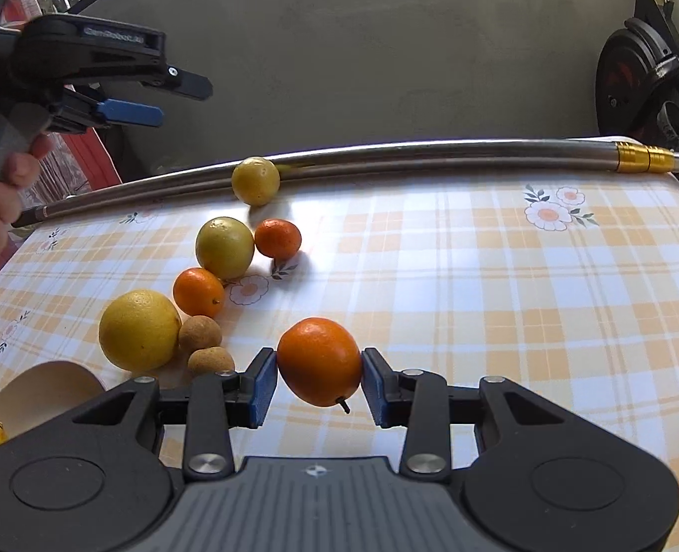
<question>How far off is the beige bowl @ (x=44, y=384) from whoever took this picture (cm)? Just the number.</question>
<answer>21.6</answer>
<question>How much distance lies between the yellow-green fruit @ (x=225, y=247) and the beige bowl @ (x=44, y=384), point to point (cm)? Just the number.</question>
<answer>18.9</answer>
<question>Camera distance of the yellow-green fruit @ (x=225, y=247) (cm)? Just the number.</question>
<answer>25.7</answer>
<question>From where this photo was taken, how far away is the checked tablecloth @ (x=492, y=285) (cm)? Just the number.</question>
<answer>22.6</answer>
